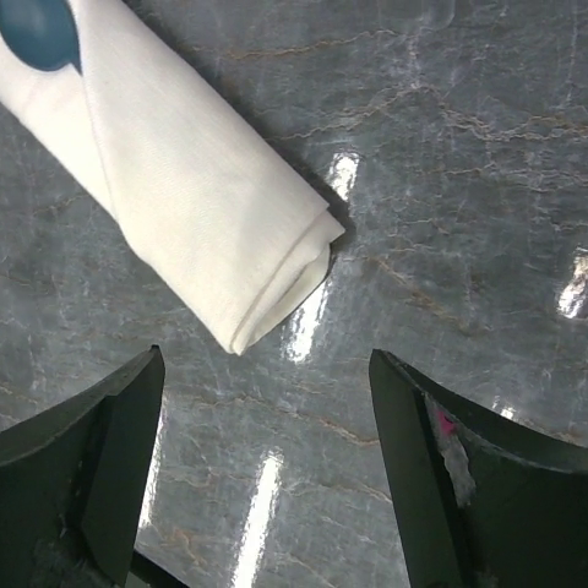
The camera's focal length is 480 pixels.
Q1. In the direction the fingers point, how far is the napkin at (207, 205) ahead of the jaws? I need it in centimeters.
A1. approx. 8.6 cm

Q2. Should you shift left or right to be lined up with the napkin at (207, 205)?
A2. left

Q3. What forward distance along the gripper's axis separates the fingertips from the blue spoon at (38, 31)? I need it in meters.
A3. approx. 0.168 m

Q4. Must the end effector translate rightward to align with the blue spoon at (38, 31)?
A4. no

